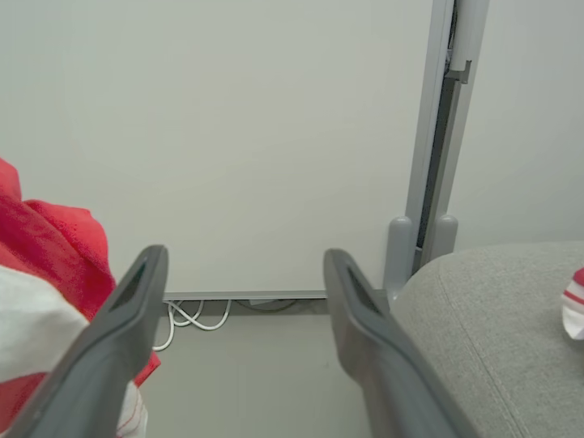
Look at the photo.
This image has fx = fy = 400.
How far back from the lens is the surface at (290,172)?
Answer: 69.1 cm
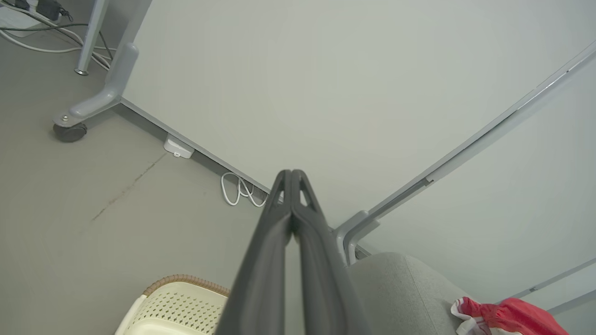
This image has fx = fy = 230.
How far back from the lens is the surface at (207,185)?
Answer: 77.4 cm
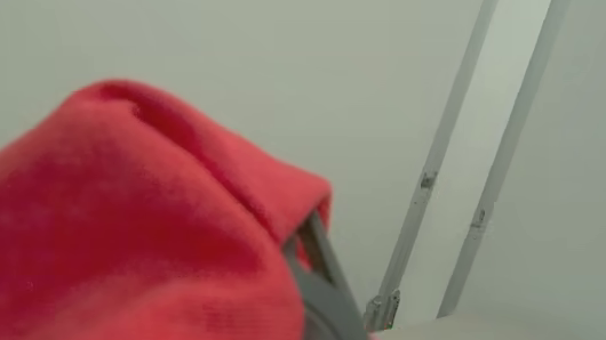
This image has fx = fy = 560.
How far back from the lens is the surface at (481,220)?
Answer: 109.7 cm
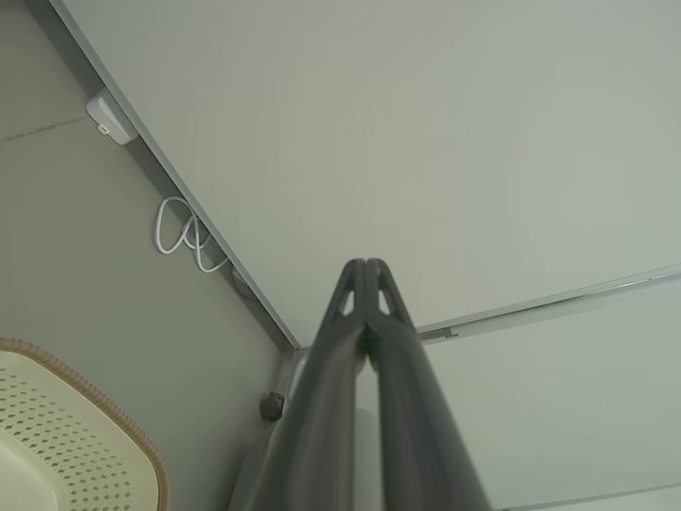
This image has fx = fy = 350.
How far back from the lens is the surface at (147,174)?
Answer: 75.8 cm
